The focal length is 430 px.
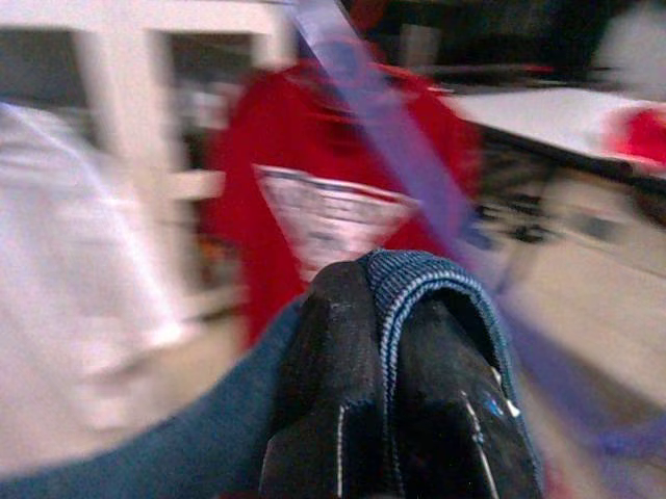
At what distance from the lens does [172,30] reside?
2.740 feet

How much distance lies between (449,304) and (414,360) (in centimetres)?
1.8

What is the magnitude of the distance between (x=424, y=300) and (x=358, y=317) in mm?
15

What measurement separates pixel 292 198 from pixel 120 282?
28.1cm

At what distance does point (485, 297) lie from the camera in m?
0.079

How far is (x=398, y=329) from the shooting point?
2.68 inches

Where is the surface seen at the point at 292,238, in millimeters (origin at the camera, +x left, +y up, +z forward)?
(65, 18, 663)

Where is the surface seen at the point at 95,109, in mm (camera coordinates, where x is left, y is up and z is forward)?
(480, 283, 843)

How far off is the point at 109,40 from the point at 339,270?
0.932m

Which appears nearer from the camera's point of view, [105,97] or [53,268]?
[53,268]

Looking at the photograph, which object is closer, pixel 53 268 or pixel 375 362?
pixel 375 362

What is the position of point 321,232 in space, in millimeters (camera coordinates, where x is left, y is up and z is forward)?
(21, 27, 644)

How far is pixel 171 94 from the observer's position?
34.94 inches

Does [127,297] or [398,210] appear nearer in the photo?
[127,297]

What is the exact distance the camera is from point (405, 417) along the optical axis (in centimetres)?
6.2

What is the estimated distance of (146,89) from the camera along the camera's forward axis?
86.2 centimetres

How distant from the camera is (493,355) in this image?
0.075 meters

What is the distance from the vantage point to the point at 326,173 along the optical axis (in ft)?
1.976

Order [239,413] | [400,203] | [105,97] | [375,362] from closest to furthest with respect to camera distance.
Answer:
[375,362]
[239,413]
[400,203]
[105,97]

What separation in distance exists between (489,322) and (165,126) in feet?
3.165

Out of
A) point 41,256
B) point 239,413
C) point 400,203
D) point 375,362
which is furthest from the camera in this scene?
point 400,203

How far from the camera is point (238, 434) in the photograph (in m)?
0.083
